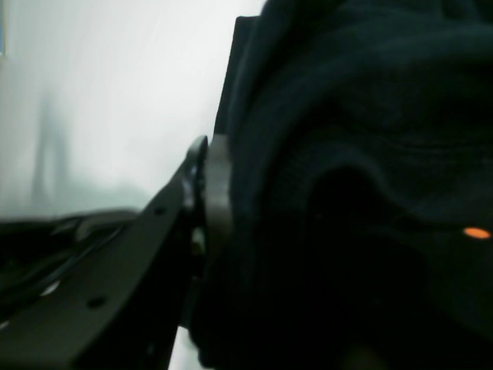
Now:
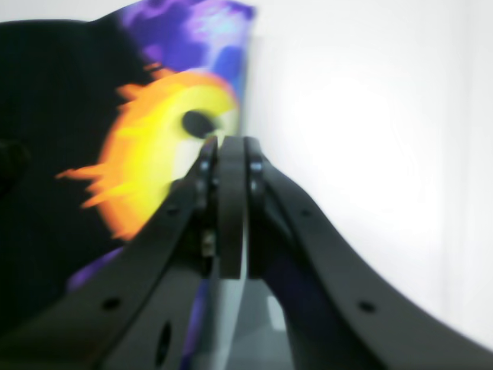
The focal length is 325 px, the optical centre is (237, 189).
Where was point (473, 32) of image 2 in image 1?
out of view
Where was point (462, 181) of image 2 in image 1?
out of view
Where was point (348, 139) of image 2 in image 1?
out of view
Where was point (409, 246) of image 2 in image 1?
out of view
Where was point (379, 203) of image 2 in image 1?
out of view
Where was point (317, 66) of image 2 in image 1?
out of view
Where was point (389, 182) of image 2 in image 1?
out of view
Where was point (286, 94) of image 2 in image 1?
out of view
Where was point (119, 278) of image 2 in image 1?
on the gripper
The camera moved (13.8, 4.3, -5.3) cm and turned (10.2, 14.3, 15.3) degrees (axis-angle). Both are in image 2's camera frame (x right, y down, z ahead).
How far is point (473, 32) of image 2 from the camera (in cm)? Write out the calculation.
Same point in image 1: out of view, so can't triangulate
Depth ≈ 17.0 cm
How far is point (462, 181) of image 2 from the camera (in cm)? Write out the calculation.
Same point in image 1: out of view, so can't triangulate
Depth ≈ 16.8 cm
